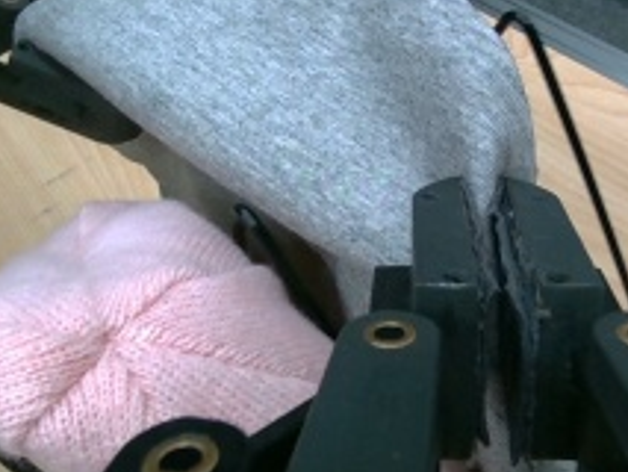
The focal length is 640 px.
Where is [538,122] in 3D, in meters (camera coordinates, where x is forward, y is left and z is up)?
(0.365, -0.134, 0.068)

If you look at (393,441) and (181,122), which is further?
(181,122)

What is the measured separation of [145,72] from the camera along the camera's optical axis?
0.511 feet

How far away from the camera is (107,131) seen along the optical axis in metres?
0.21

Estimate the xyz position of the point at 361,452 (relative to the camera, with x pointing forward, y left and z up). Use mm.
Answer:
(55, -4, -18)

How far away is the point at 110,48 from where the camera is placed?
167 millimetres

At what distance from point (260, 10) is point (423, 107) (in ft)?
0.19

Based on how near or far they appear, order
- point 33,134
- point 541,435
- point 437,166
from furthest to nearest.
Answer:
point 33,134
point 437,166
point 541,435

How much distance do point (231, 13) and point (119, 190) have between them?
27.3cm

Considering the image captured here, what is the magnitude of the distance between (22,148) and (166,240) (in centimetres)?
34.5

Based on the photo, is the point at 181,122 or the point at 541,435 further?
the point at 181,122

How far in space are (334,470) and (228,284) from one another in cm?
8.2

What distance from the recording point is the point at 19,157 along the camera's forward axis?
443 mm

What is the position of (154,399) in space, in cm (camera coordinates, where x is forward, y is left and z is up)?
(11.1, 2.5, -2.6)

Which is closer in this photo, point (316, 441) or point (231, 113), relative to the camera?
point (316, 441)

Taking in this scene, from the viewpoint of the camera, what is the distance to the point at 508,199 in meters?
0.10

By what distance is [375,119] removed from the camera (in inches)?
4.65

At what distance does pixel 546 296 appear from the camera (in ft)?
0.24

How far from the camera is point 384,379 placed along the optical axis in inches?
2.49

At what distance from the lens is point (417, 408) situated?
5.9 cm

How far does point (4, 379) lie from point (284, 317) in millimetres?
45

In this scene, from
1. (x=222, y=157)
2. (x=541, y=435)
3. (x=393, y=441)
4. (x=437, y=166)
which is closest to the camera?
(x=393, y=441)
